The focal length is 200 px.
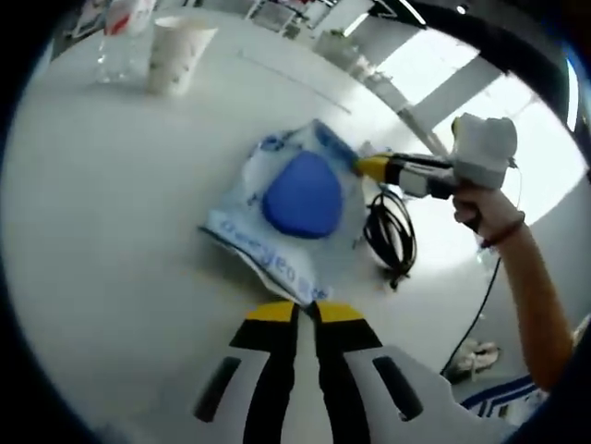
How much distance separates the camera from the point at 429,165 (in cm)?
19.2

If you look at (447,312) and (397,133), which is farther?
(397,133)

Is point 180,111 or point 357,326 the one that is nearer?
point 357,326

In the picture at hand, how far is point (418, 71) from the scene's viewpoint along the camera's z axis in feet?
7.41

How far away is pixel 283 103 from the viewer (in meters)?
0.25

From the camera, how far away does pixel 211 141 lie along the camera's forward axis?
0.15 meters

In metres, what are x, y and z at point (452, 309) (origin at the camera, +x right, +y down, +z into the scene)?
(0.326, 0.202, 0.302)

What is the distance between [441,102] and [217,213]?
3156 millimetres

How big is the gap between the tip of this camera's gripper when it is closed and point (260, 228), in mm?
52

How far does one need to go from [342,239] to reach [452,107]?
2955 millimetres

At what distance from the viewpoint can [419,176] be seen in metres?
0.17

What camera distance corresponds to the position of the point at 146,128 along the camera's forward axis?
0.379 ft

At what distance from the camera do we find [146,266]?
84 millimetres

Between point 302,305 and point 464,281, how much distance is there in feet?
2.14

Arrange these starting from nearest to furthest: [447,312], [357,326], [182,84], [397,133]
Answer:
1. [357,326]
2. [182,84]
3. [447,312]
4. [397,133]

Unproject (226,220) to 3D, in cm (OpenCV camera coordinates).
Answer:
(-4.7, 0.2, 11.3)

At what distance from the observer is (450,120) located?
180.9cm

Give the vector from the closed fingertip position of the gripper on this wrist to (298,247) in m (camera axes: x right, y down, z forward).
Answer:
(-0.001, -0.027, 0.025)

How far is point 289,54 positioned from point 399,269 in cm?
62.1

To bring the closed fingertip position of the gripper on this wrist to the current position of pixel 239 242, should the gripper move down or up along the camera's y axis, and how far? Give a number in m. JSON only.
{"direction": "up", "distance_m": 0.036}

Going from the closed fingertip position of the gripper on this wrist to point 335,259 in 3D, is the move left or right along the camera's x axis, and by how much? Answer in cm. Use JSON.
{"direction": "right", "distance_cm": 3.0}

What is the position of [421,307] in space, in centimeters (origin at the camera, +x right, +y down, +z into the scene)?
(17.2, 13.1, 22.5)

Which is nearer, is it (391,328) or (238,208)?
(238,208)

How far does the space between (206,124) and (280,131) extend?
8.8 centimetres

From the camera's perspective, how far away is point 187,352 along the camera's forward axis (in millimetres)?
76

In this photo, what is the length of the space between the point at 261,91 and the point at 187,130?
150 mm

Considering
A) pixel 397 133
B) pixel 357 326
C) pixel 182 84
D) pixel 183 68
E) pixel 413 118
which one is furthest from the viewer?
pixel 413 118
